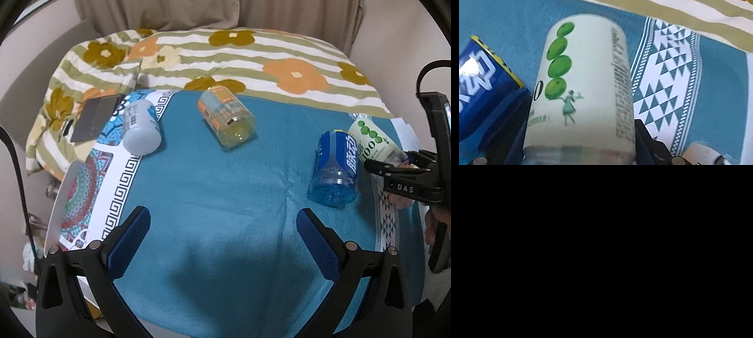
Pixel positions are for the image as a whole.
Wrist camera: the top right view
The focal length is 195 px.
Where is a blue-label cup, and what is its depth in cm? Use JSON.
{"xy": [466, 92], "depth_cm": 10.3}
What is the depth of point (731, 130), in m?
0.143
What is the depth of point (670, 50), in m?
0.179
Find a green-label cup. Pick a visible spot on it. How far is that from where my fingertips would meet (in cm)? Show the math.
Where the fingertips would meet: pixel (579, 127), depth ≈ 12.9 cm
Green-label cup: pixel (583, 80), depth ≈ 9.3 cm
Forward = object depth - fingertip depth = 9.3 - 12.9 = -3.6 cm
Right of the fingertips ≈ 0.2 cm
Down from the fingertips ≈ -3.3 cm
Straight-line distance = sqrt(forward^2 + right^2 + down^2) = sqrt((-3.6)^2 + 0.2^2 + (-3.3)^2) = 4.9 cm
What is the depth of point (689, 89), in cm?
16.2
